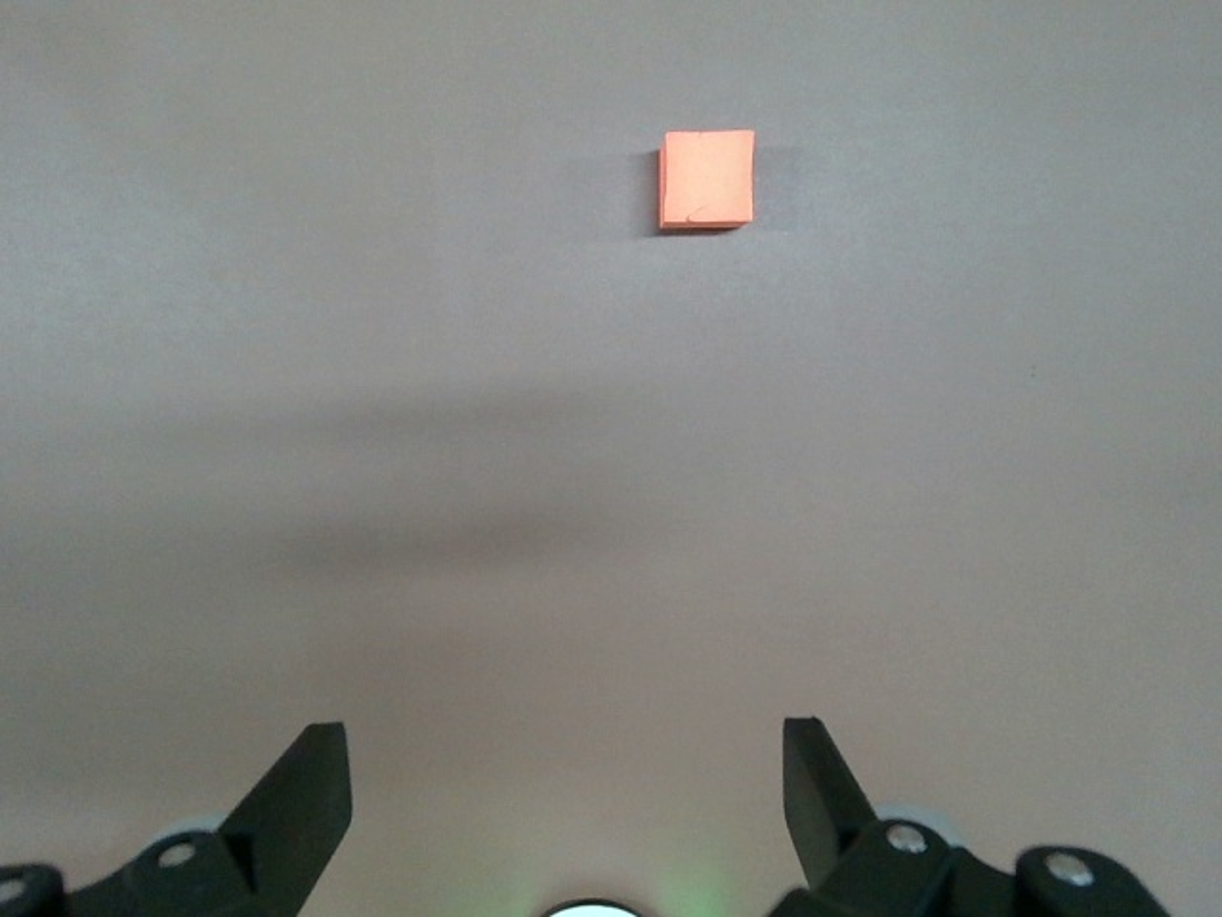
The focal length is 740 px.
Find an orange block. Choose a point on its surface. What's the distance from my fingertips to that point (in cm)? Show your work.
Where the fingertips would meet: at (567, 730), depth ≈ 16.4 cm
Orange block: at (707, 180), depth ≈ 52.2 cm
Forward = object depth - fingertip depth = 52.2 - 16.4 = 35.8 cm
Right of the fingertips ≈ 7.6 cm
Down from the fingertips ≈ -25.9 cm
Distance = √(forward² + right² + down²) = √(35.8² + 7.6² + (-25.9)²) = 44.8 cm
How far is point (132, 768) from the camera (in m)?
0.67
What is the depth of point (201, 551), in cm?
62.4
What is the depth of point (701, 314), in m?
0.58
